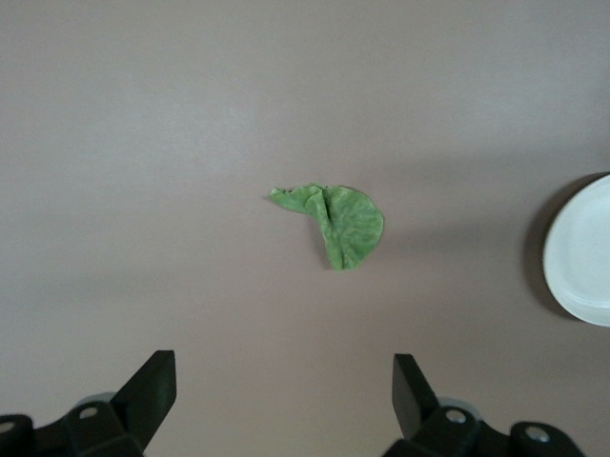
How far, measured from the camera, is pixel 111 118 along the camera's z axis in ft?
1.48

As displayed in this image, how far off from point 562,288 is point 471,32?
0.33 metres

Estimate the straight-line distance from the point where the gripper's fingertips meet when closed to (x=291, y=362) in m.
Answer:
0.37

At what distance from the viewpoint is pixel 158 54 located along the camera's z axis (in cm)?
43.2

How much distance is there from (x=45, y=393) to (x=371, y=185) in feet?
1.82

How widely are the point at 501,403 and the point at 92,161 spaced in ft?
2.10

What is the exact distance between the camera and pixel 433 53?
1.391 feet

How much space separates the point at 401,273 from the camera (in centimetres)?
48.3

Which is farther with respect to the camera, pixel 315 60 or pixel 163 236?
pixel 163 236

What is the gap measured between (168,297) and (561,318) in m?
0.53

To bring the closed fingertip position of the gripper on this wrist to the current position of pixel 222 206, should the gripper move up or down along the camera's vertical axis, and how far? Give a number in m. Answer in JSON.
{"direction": "up", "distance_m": 0.096}

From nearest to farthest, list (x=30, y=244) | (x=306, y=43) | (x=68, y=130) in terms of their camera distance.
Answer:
(x=306, y=43), (x=68, y=130), (x=30, y=244)

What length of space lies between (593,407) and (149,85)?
0.73 meters

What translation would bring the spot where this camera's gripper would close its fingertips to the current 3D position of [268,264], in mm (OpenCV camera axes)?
(-42, -21, 321)

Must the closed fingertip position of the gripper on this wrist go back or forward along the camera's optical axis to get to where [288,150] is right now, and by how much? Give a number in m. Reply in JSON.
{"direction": "forward", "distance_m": 0.289}

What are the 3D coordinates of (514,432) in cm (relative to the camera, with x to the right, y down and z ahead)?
(5.5, 5.3, 9.8)

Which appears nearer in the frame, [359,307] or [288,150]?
[288,150]

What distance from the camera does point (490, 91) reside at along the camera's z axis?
431 millimetres

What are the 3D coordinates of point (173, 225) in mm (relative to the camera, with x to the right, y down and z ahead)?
(-173, -10, 477)

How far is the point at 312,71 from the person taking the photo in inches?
17.01

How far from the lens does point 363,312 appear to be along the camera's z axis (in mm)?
496

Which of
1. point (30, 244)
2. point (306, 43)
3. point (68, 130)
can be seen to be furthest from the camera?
point (30, 244)

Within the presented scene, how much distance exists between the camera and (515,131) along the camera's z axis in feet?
1.44

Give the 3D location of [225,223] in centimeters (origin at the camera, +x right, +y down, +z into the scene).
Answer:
(-10.6, -1.2, 47.5)

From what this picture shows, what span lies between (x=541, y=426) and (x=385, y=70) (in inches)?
16.18

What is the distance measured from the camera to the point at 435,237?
47.1cm

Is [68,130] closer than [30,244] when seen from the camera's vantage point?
Yes
